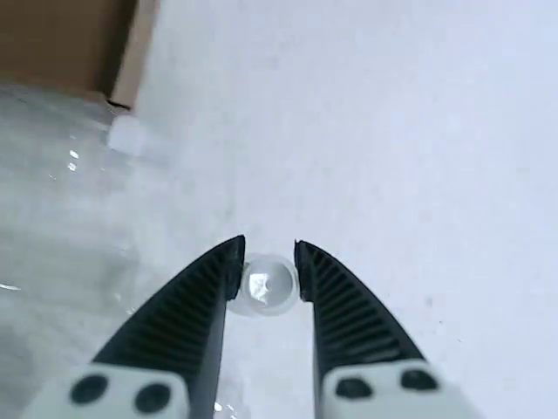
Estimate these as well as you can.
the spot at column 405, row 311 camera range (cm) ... 28.5
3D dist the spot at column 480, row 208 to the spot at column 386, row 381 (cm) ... 24.2
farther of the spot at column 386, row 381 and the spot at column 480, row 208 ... spot at column 480, row 208
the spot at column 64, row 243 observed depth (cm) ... 25.2
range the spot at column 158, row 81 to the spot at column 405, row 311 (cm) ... 23.1
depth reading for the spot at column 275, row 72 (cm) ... 26.3
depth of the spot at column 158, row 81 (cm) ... 25.1
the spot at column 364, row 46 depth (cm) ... 26.9
